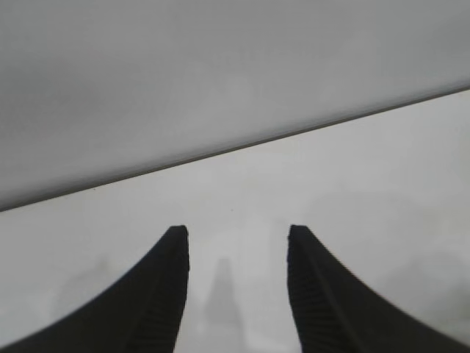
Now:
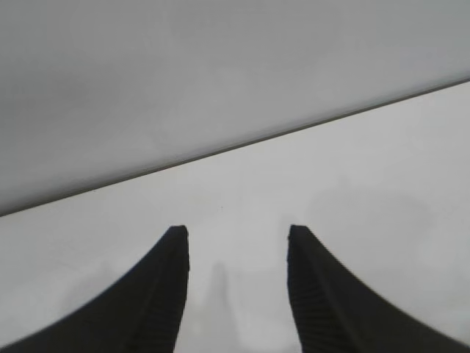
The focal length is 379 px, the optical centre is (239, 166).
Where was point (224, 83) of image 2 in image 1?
[238, 75]
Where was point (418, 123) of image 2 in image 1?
[441, 125]
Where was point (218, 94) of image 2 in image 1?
[231, 87]
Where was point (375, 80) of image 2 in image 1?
[398, 78]
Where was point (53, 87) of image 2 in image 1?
[53, 72]
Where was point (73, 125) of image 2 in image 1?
[74, 116]
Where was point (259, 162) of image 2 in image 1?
[272, 163]
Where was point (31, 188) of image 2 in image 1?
[27, 184]
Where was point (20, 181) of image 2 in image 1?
[16, 176]
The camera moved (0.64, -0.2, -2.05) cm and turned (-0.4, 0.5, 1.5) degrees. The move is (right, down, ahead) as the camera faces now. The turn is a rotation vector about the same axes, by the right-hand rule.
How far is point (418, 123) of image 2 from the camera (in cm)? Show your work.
Match in image 1: (441, 125)
Lens distortion: small
Corrected for the turn = (441, 125) rotated by (0.4, -0.5, -1.5) degrees = (436, 117)
Shift in x = 436 − 418 = 18 px
Pixels from centre = 436 − 239 = 197 px
Depth = (focal length × move right − pixels from centre × move ahead) / shift = (379 × 0.64 − 197 × (-2.05)) / 18 = (242.56 − (-403.85)) / 18 = 646.41 / 18 = 35.9 cm
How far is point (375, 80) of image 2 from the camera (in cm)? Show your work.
Match in image 1: (398, 78)
Lens distortion: small
Corrected for the turn = (398, 78) rotated by (0.4, -0.5, -1.5) degrees = (392, 71)
Shift in x = 392 − 375 = 17 px
Pixels from centre = 392 − 239 = 153 px
Depth = (focal length × move right − pixels from centre × move ahead) / shift = (379 × 0.64 − 153 × (-2.05)) / 17 = (242.56 − (-313.65)) / 17 = 556.21 / 17 = 32.7 cm
